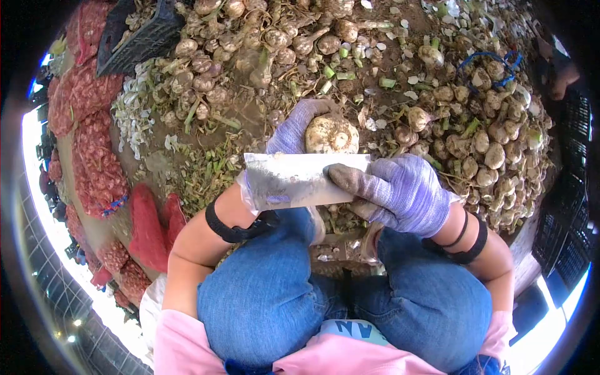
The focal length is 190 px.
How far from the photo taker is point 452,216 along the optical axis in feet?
0.595

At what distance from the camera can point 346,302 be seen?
33.1 centimetres

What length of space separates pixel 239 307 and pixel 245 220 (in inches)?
4.72

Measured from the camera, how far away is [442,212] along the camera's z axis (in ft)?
0.579

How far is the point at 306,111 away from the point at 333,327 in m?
0.238

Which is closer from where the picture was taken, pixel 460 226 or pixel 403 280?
pixel 460 226

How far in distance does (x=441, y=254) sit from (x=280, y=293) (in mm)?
222

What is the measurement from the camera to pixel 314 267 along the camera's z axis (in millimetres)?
475

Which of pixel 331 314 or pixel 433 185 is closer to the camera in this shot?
pixel 433 185

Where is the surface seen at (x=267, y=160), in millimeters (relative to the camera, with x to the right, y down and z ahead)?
(-35, -22, 158)

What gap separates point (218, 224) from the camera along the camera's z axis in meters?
0.220

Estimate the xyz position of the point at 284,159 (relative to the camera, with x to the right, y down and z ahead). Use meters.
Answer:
(-0.021, -0.023, 0.164)

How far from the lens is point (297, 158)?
0.169 metres

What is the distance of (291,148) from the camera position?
184 millimetres

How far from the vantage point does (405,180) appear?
0.171 metres

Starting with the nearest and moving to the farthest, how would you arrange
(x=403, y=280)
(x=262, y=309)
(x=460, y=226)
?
1. (x=262, y=309)
2. (x=460, y=226)
3. (x=403, y=280)

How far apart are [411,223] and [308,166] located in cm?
12.4

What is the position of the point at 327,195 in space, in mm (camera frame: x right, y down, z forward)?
(17, 9, 179)

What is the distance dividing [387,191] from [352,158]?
49mm

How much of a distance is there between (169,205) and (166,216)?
0.178 ft

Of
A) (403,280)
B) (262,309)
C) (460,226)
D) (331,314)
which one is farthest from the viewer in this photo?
(331,314)

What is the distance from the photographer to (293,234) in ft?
1.100

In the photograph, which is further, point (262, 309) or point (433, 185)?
point (433, 185)
